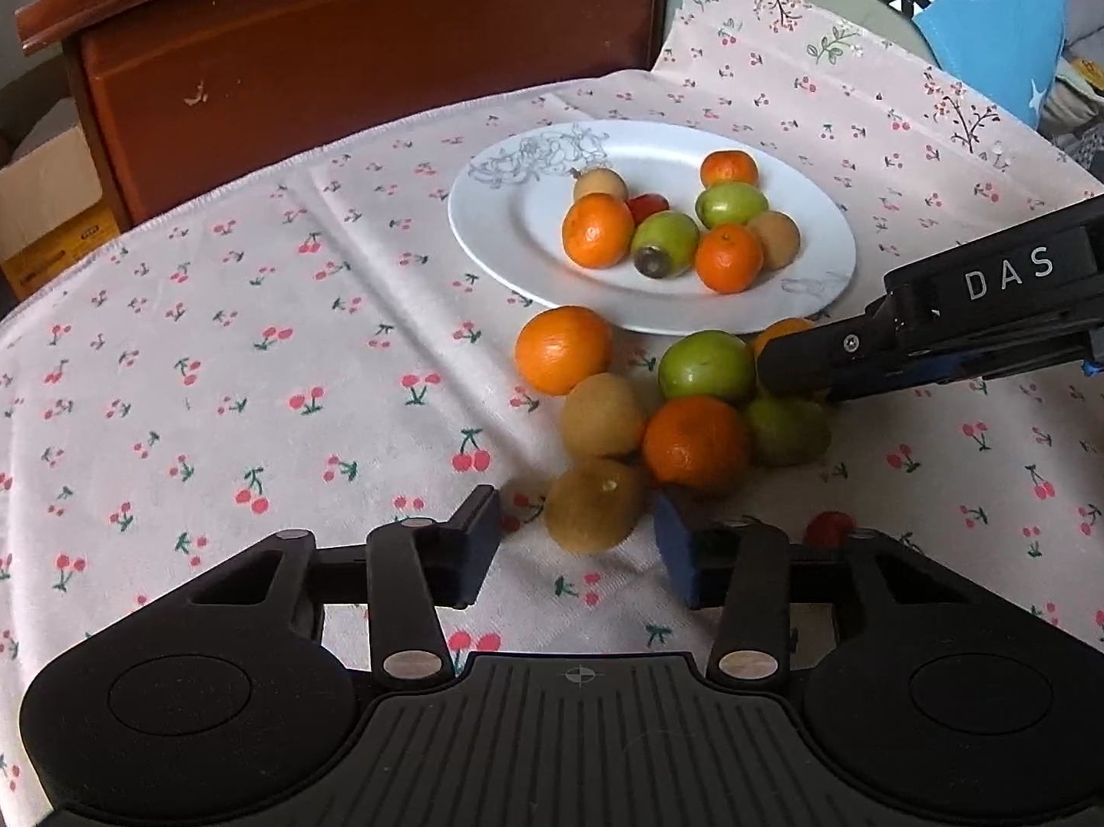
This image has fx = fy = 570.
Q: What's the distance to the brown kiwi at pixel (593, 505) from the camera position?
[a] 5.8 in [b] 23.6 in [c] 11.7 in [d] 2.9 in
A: [a] 5.8 in
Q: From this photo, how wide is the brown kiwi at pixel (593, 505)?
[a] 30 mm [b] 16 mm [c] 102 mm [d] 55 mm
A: [a] 30 mm
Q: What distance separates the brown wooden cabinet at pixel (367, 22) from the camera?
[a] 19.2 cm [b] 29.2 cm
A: [b] 29.2 cm
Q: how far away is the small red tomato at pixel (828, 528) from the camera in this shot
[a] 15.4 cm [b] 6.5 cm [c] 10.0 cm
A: [a] 15.4 cm
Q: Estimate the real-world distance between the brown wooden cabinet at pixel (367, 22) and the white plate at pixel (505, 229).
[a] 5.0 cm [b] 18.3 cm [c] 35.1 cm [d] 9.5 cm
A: [b] 18.3 cm
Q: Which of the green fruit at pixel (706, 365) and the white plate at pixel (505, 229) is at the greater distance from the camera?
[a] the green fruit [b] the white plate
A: [b] the white plate
